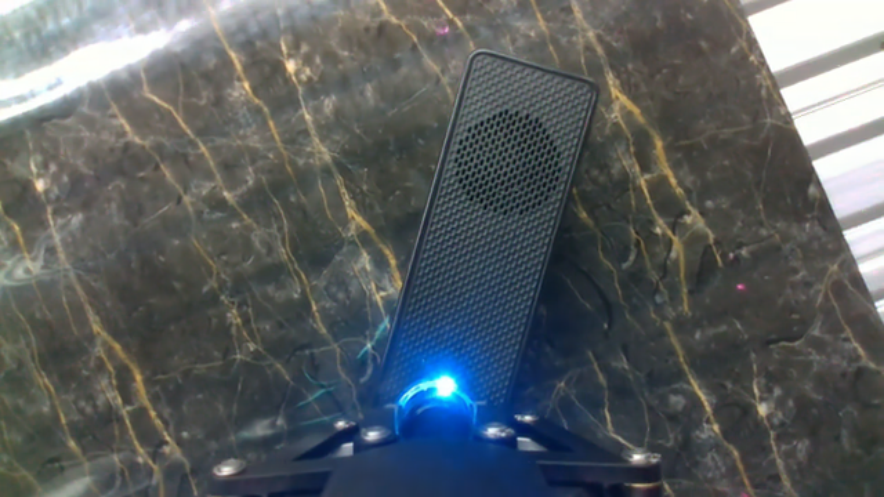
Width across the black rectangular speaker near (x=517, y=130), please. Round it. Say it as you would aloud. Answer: Five centimetres
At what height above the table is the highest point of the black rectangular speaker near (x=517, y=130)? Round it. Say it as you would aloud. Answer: Six centimetres
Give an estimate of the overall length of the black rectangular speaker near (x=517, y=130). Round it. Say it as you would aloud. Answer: Thirteen centimetres
